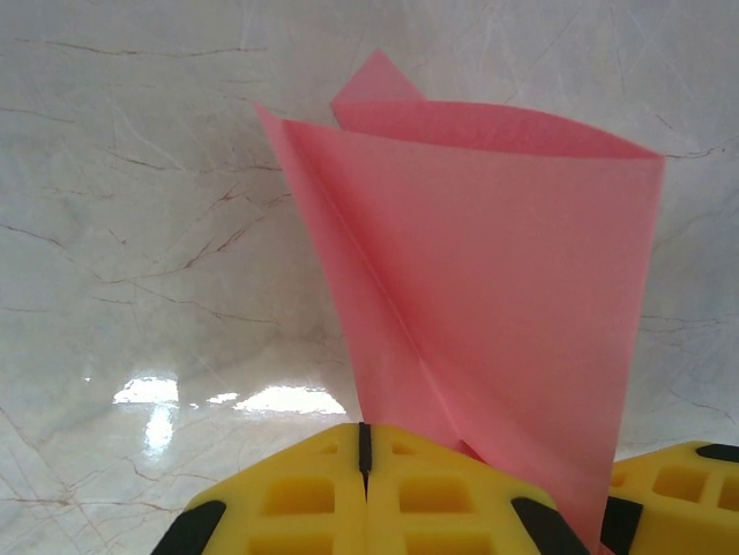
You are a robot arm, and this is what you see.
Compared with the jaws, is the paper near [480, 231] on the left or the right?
I'd say right.
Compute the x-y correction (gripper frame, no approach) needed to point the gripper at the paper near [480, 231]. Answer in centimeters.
Go 3.0 centimeters right and 3.2 centimeters up.
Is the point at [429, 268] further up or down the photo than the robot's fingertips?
In the photo, the point at [429, 268] appears further up.
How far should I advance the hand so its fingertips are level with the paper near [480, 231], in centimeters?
Estimated 4.3 centimeters.
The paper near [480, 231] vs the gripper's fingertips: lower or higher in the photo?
The paper near [480, 231] is higher in the photo.
